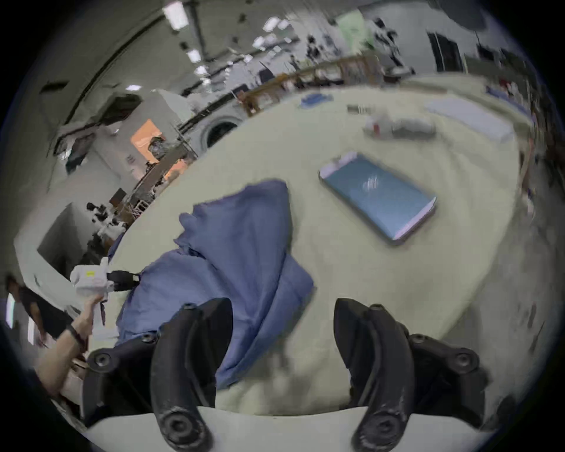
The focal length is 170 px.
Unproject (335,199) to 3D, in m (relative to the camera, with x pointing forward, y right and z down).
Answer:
(0.197, 0.065, -0.033)

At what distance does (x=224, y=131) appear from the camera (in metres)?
1.336

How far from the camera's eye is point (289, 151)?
0.333m

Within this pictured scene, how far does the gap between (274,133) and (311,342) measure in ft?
1.686

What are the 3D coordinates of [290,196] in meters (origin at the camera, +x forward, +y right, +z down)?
(0.240, 0.011, -0.044)

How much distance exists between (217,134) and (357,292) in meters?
1.642

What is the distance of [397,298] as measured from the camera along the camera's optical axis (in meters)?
0.104

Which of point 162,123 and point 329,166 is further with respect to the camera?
point 162,123

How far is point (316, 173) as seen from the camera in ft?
0.797

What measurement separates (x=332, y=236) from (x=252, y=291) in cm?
10.0

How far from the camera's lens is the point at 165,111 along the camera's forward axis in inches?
154.88

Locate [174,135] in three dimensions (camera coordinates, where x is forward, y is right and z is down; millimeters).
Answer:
(4589, -3841, -3243)

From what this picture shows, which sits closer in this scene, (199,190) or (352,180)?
(352,180)

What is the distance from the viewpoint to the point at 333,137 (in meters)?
0.292

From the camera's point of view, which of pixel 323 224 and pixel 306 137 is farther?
pixel 306 137

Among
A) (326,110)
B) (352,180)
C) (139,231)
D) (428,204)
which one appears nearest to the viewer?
(428,204)

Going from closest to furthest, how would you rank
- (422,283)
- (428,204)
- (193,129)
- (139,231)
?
1. (422,283)
2. (428,204)
3. (139,231)
4. (193,129)

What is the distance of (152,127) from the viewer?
4.079 metres

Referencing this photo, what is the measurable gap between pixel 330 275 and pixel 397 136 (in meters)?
0.253

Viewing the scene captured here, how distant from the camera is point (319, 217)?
0.192 m

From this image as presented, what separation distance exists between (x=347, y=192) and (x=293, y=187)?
0.092 metres

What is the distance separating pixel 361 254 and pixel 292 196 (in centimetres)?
13.0

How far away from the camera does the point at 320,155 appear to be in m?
0.269
